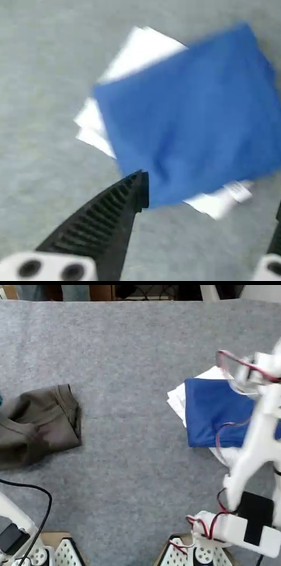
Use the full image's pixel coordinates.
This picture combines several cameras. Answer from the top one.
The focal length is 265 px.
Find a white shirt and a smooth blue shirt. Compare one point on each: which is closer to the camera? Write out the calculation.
White shirt: pixel (127, 49), depth ≈ 28.9 cm
Smooth blue shirt: pixel (196, 112), depth ≈ 25.4 cm
Comparison: 25.4 < 28.9
Answer: smooth blue shirt
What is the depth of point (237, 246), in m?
0.285
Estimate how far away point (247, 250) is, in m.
0.283
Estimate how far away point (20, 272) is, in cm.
7.1
